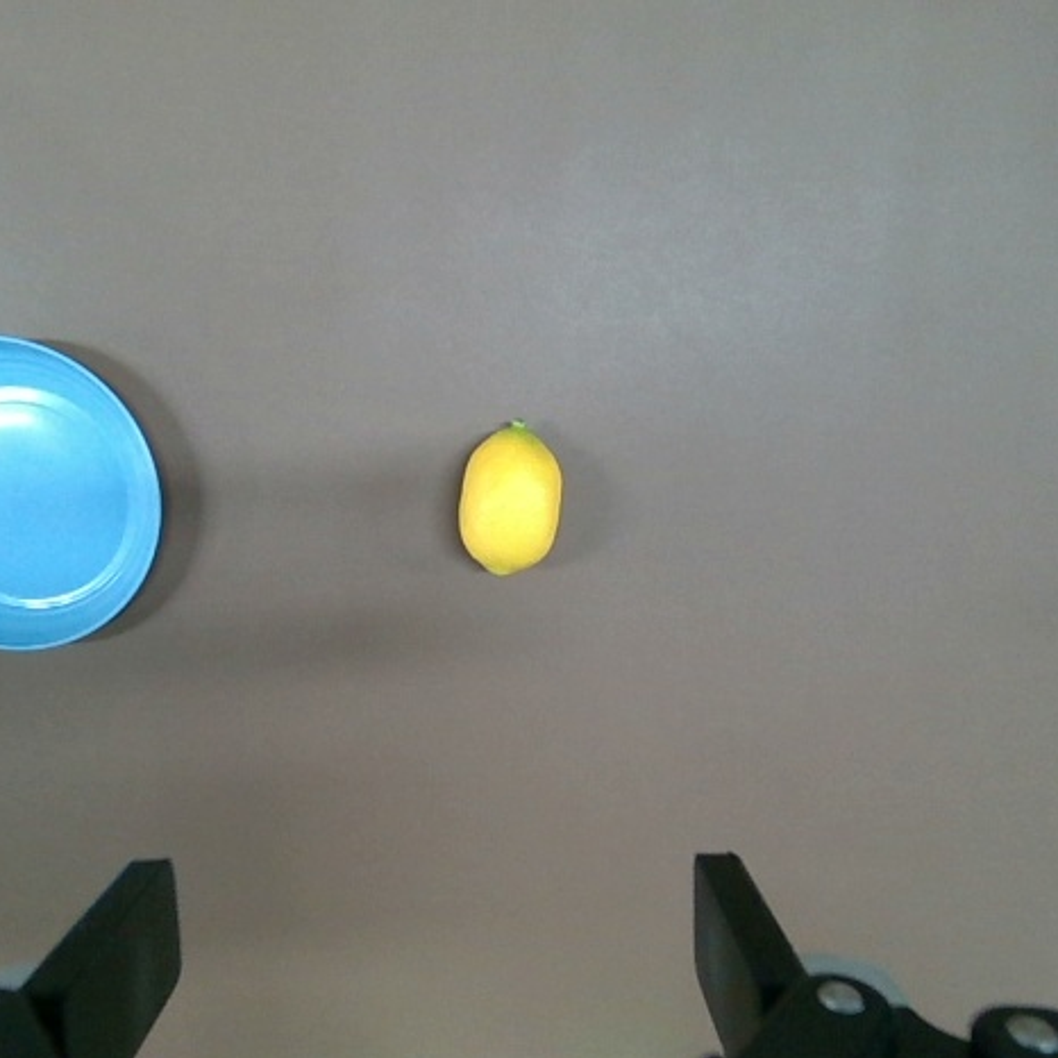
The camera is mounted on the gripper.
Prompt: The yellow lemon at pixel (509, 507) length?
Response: 9.2 cm

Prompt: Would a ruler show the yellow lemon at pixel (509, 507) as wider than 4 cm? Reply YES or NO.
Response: YES

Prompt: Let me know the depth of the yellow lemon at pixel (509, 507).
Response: 50.5 cm

